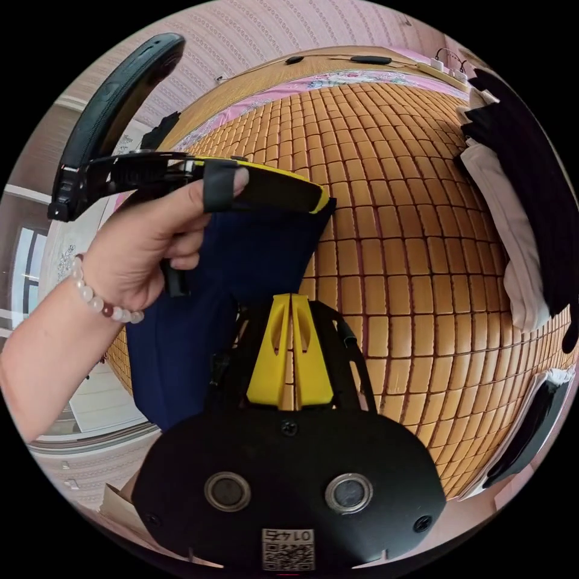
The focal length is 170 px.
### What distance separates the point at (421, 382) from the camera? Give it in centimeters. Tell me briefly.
The distance from the camera to the point at (421, 382) is 13.9 cm.

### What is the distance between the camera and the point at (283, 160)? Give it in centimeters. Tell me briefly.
From the lens, the point at (283, 160) is about 23.5 cm away.

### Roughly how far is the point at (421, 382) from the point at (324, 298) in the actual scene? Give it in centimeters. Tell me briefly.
Going straight from the point at (421, 382) to the point at (324, 298) covers 14.9 cm.

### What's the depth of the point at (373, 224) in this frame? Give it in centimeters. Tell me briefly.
Along the camera's viewing axis, the point at (373, 224) is 17.8 cm out.

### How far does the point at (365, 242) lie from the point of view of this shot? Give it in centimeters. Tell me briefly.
The point at (365, 242) lies at roughly 18.1 cm from the camera.

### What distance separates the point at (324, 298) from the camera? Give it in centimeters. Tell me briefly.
Measured from the camera, the point at (324, 298) is 19.2 cm away.

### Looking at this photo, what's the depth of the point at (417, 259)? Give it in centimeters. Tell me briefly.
The point at (417, 259) appears at a camera distance of 15.6 cm.

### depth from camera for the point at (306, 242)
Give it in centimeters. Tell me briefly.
The camera is separated from the point at (306, 242) by 20.3 cm.

